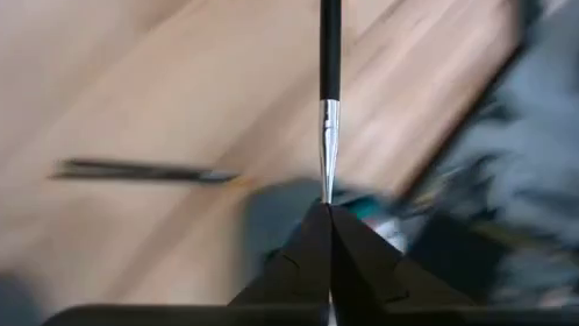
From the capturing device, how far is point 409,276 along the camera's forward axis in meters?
0.065

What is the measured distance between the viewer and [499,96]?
60.1 centimetres

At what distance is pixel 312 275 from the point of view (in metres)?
0.066

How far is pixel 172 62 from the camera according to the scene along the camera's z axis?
0.900 feet

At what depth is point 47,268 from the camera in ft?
0.865

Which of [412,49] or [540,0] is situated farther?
[540,0]

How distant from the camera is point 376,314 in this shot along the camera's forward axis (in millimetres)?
59

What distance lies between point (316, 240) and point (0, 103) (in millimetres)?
226

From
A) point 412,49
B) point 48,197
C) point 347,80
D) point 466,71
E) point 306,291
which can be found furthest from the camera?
point 466,71

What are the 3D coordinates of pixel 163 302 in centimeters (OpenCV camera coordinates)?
(-11.5, 12.7, 33.8)

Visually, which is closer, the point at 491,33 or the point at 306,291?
the point at 306,291

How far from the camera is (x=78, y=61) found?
0.778 ft

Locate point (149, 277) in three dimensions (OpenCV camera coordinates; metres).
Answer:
(-0.120, 0.099, 0.320)

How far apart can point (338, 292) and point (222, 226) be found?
28.0cm

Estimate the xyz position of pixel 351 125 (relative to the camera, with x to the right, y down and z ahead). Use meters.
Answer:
(0.070, -0.042, 0.424)

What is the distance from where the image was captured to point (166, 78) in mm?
276

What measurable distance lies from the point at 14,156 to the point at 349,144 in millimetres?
312

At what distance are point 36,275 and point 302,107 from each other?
255mm

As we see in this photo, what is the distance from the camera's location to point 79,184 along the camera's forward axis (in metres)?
0.260

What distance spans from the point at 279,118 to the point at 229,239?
0.126 metres

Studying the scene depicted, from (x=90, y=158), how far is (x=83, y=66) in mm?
61

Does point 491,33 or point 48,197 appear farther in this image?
point 491,33

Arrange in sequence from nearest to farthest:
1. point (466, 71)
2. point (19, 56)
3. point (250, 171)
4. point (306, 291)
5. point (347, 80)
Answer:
point (306, 291)
point (19, 56)
point (250, 171)
point (347, 80)
point (466, 71)
